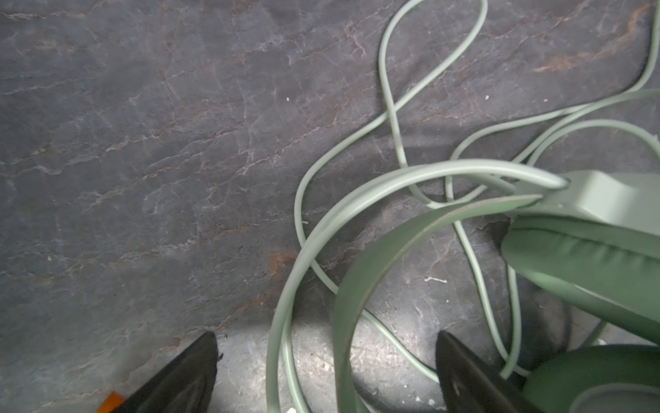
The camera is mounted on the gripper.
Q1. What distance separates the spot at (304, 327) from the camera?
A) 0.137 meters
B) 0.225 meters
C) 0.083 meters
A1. A

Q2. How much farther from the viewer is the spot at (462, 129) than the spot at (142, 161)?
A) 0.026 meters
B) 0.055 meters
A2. A

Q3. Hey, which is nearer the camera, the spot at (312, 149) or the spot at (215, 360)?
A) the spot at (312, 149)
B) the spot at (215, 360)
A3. B

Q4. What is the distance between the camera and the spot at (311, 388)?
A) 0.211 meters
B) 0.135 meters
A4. B

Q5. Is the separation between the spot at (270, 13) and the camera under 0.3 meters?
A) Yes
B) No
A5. A

